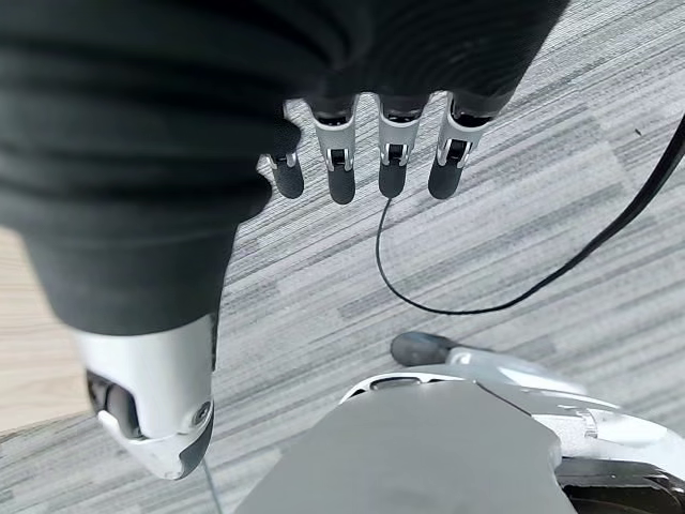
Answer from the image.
Need depth of the point at column 273, row 243 from the camera. Answer: 0.686 metres
The point at column 488, row 217 vs the point at column 452, row 165, which is nearer the lens? Answer: the point at column 452, row 165
The point at column 64, row 139 nearer to the lens than the point at column 214, row 292? Answer: yes
The point at column 317, row 30 — depth? Answer: 0.060 metres
Depth to the point at column 489, row 479, please. Answer: 0.150 metres
need distance the point at column 452, row 165 to the point at column 214, row 292 Answer: 0.132 metres
